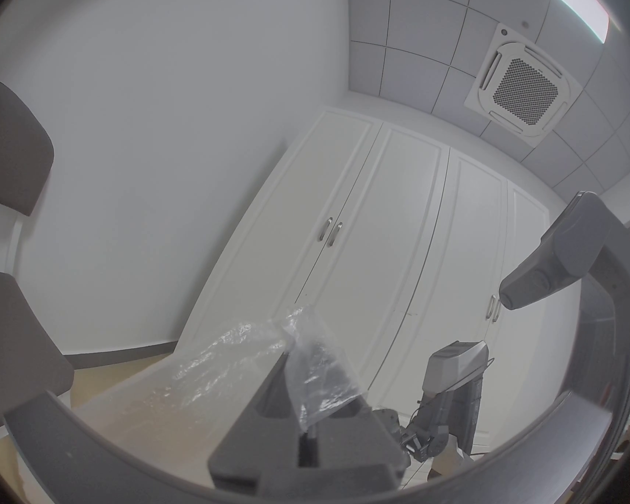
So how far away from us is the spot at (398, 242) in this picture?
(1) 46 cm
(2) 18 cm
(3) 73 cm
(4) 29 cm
(3) 73 cm
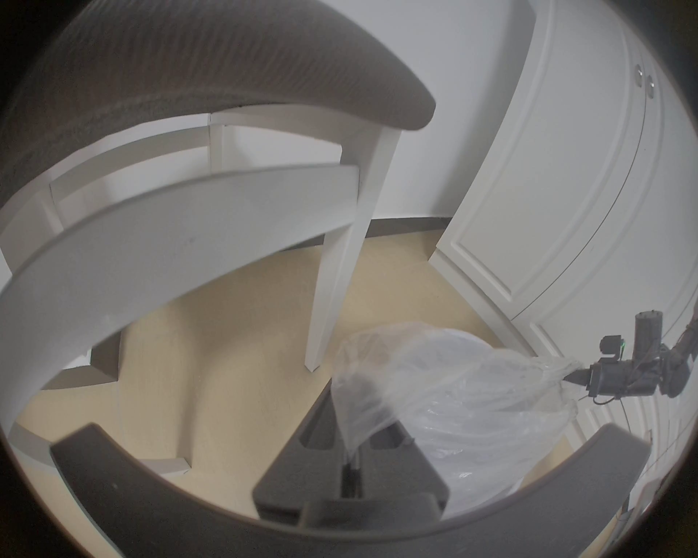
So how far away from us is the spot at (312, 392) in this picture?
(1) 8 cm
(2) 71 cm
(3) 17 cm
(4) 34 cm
(4) 34 cm
